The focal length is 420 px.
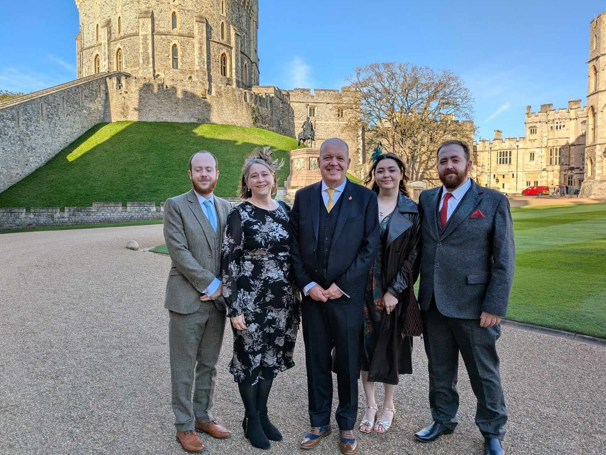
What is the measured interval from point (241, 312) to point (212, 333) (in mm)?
359

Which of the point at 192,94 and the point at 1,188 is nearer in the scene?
the point at 1,188

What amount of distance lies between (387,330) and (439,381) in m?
0.58

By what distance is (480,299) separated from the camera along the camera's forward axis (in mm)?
2947

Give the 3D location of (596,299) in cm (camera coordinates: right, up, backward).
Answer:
(432, -106, -614)

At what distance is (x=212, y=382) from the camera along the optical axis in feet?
10.6

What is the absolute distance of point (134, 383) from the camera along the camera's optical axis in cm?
399

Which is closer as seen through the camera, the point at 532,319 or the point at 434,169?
the point at 532,319

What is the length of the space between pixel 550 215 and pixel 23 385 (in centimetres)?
2200

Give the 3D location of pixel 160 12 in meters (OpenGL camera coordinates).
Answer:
(-14.73, 22.15, -43.11)

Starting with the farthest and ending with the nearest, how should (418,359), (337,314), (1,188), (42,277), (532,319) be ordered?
(1,188), (42,277), (532,319), (418,359), (337,314)

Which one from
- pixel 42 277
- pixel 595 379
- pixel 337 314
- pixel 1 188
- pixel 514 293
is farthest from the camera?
pixel 1 188

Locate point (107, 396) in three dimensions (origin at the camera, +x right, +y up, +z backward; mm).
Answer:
(-1736, -1496, -3708)

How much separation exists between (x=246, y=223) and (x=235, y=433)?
1.60m

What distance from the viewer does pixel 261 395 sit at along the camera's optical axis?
3116 millimetres

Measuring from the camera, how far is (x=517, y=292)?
6.82 m

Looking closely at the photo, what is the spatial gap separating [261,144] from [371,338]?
34079 mm

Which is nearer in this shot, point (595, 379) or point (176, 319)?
point (176, 319)

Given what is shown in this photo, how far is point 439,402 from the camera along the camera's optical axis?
3137 mm

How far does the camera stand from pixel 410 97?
35.4 meters

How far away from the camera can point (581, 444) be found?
287cm

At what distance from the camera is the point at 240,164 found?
102 feet

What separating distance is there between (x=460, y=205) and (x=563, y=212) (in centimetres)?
2275
